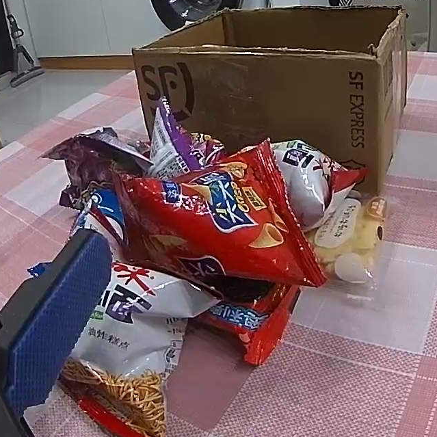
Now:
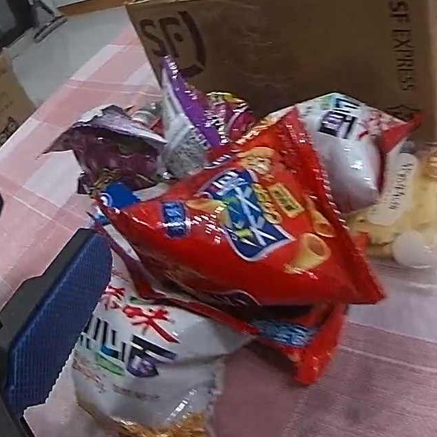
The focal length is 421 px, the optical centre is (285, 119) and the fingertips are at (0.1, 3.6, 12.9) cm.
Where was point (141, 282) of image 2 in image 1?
[128, 253]
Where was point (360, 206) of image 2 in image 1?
[310, 224]
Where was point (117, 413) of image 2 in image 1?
[87, 357]
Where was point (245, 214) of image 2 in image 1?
[224, 199]
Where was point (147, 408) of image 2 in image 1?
[115, 355]
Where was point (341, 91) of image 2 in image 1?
[303, 140]
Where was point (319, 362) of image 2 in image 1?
[265, 348]
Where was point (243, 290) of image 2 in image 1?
[214, 256]
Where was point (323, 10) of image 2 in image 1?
[296, 74]
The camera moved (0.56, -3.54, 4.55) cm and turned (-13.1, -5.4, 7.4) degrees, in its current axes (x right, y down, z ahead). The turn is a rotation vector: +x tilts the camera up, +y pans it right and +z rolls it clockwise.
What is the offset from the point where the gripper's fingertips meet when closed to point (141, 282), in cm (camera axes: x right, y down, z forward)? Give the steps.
Same point in image 1: (128, 253)
Lens distortion: significant, but it mostly cancels in the depth
Without the rotation = (128, 253) rotated by (13.1, 5.4, -7.4) degrees = (189, 165)
Shift in y = 165 - 282 = -117 px
Pixels from centre = 165 - 119 = 46 px
Depth = (focal length × move down - pixels from centre × move ahead) / shift = (421 × (-3.54) - 46 × 4.55) / (-117) = (-1490.34 - 209.3) / (-117) = -1699.64 / (-117) = 14.5 cm
Right of the camera ≈ -5.5 cm
Down from the camera ≈ 6.2 cm
From the fingertips = (right, down, depth) - fingertips = (-5.5, 6.2, 14.5) - (0.1, 3.6, 12.9) = (-5.6, 2.6, 1.6) cm
Would closing now pinch that exact spot? no
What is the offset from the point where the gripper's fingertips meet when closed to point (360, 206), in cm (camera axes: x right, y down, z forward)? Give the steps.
Same point in image 1: (310, 224)
Lens distortion: small
Without the rotation = (310, 224) rotated by (13.1, 5.4, -7.4) degrees = (356, 120)
Shift in y = 120 - 206 = -86 px
Pixels from centre = 120 - 119 = 1 px
Depth = (focal length × move down - pixels from centre × move ahead) / shift = (421 × (-3.54) - 1 × 4.55) / (-86) = (-1490.34 - 4.55) / (-86) = -1494.89 / (-86) = 17.4 cm
Right of the camera = (x - centre x) × depth / focal length = (360 - 285) × 17.4 / 421 = 3.1 cm
Down from the camera = (y - centre y) × depth / focal length = (206 - 119) × 17.4 / 421 = 3.6 cm
From the fingertips = (right, down, depth) - fingertips = (3.1, 3.6, 17.4) - (0.1, 3.6, 12.9) = (3.0, 0.0, 4.5) cm
Would closing now pinch that exact spot? no
